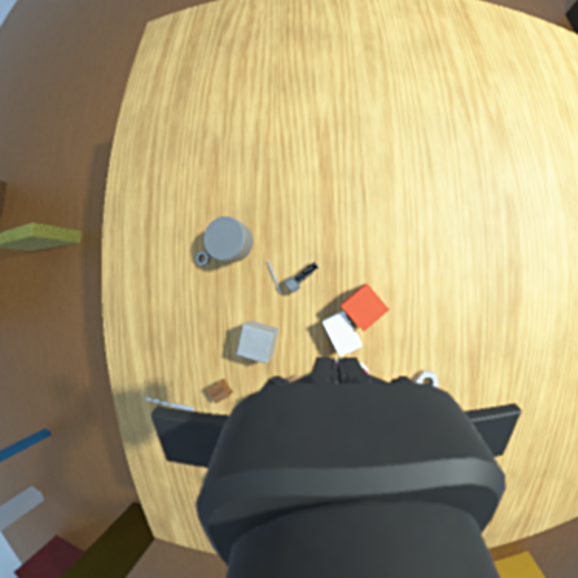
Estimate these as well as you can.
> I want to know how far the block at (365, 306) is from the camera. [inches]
12.3 in.
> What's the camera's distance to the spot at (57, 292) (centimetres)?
127.8 cm.
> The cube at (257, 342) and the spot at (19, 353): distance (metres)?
2.015 m.
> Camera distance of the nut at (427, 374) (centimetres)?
32.5 cm.
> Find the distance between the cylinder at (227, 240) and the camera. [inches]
13.2 in.
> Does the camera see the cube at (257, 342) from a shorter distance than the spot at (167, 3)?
Yes.
